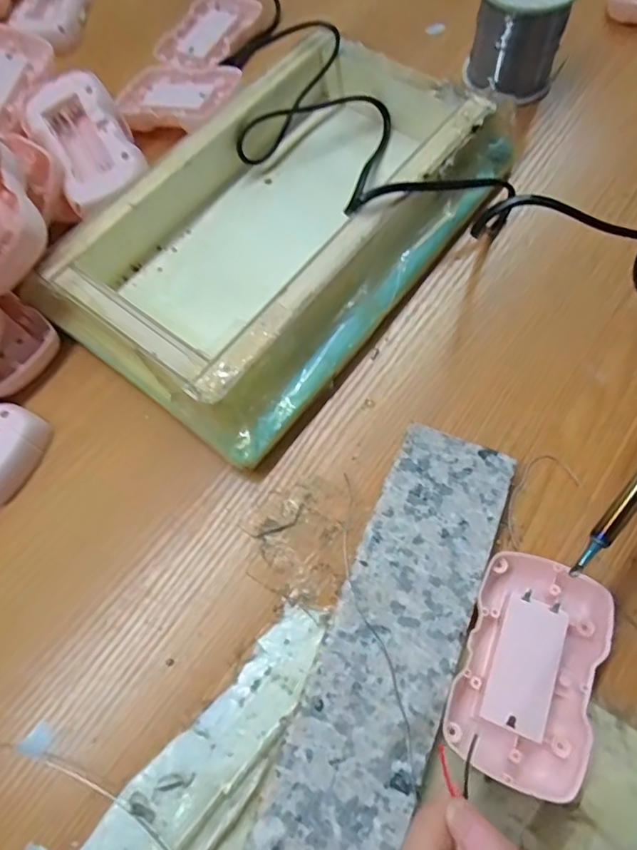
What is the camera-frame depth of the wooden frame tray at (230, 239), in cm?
31.3
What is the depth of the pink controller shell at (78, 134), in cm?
32.8
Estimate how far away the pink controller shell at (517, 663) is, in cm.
22.5
